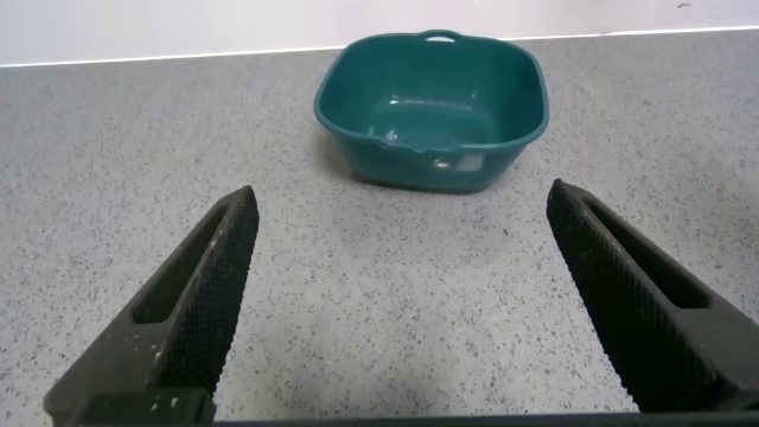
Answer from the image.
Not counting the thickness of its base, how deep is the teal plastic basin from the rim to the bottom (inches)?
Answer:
Approx. 3.2 inches.
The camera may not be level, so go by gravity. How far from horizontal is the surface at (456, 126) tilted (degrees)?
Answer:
Approx. 6°.
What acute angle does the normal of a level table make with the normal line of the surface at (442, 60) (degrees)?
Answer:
Approx. 82°.
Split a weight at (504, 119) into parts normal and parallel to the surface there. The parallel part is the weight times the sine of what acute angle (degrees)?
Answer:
Approx. 63°.
